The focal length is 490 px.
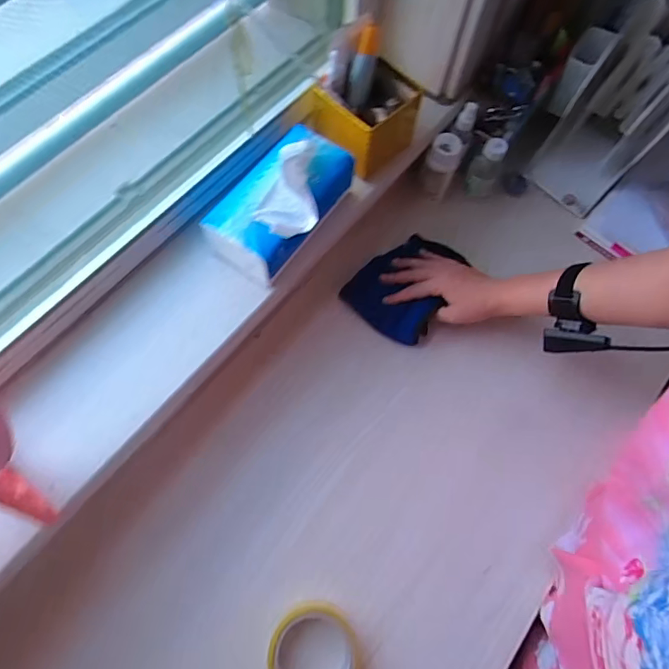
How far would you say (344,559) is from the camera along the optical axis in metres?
0.599

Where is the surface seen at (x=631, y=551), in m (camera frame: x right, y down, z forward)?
(0.224, 0.164, 0.368)

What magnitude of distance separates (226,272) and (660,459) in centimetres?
46.6

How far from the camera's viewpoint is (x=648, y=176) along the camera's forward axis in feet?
2.494

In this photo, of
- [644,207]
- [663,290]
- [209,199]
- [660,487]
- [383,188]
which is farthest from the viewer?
[644,207]

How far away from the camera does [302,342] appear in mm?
684

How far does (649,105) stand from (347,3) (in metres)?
0.486

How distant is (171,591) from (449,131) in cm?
71.8

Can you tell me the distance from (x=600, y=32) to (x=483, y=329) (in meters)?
0.488

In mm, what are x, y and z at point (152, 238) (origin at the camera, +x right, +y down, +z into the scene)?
(-210, -110, 561)

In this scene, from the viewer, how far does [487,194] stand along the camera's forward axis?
794 mm

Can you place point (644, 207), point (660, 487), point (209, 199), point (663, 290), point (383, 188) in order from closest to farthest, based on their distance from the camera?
point (660, 487) → point (663, 290) → point (209, 199) → point (383, 188) → point (644, 207)

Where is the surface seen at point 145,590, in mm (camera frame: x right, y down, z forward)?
(-219, 295, 562)

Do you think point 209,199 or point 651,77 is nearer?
point 209,199

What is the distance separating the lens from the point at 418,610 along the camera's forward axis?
0.591 meters

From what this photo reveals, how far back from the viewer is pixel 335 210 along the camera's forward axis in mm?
618

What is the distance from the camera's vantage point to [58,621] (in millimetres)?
547

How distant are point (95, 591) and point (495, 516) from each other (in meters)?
0.486

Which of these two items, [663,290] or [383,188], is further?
[383,188]

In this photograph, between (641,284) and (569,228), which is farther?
(569,228)

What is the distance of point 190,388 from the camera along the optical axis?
22.41 inches

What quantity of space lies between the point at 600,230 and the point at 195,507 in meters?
0.725

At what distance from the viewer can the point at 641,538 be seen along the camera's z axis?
1.179ft
